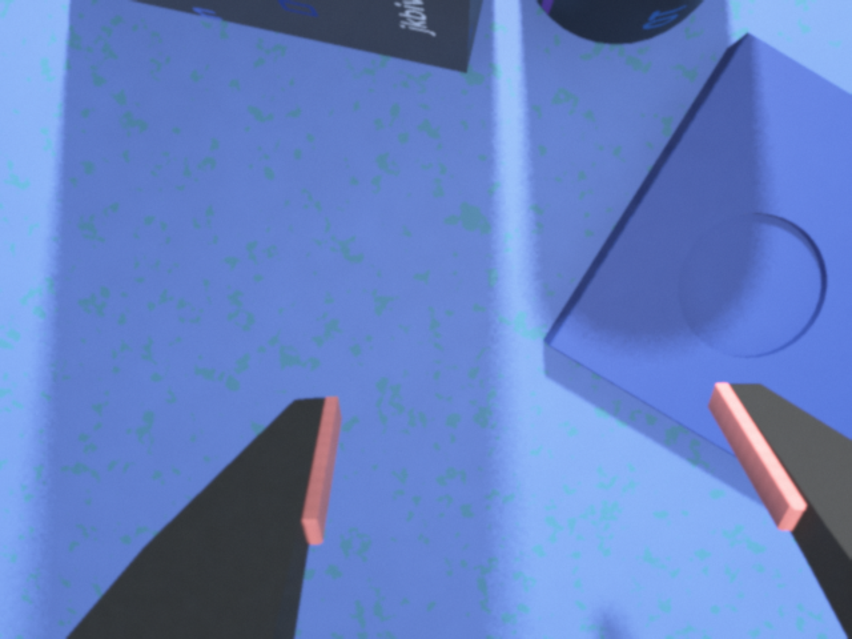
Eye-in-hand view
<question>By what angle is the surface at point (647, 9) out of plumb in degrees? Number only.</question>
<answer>0</answer>
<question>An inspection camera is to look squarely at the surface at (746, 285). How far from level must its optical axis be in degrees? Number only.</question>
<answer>90</answer>
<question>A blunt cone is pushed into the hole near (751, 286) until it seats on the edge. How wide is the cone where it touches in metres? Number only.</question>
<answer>0.05</answer>
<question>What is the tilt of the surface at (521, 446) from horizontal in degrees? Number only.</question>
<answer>0</answer>
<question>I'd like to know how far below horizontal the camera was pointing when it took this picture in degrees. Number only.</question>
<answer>83</answer>
